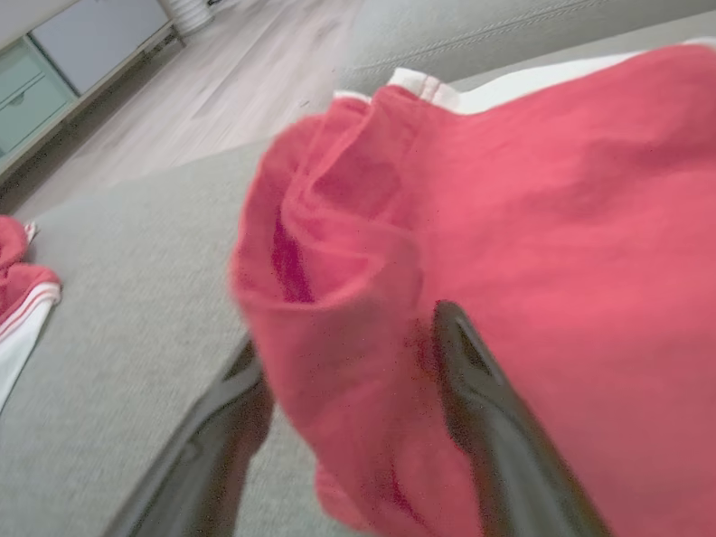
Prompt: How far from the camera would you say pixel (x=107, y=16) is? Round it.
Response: I'd estimate 230 centimeters.

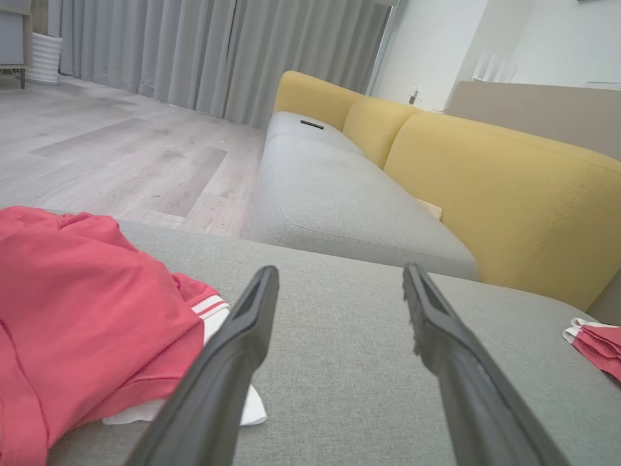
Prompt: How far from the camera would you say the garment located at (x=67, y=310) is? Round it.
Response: I'd estimate 21 centimeters.

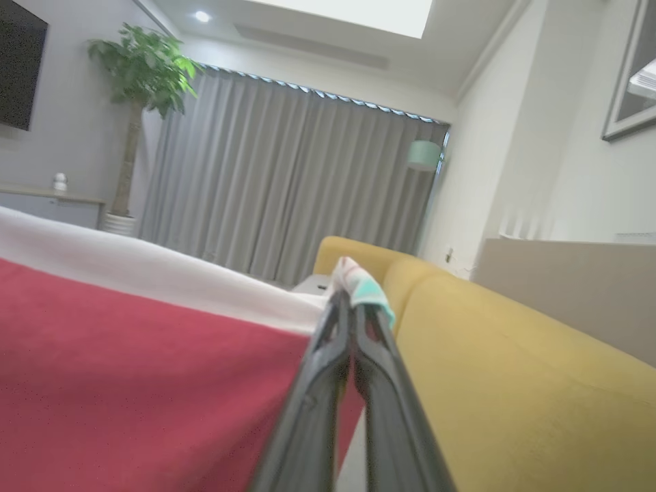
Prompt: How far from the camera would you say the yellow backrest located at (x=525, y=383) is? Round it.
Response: I'd estimate 45 centimeters.

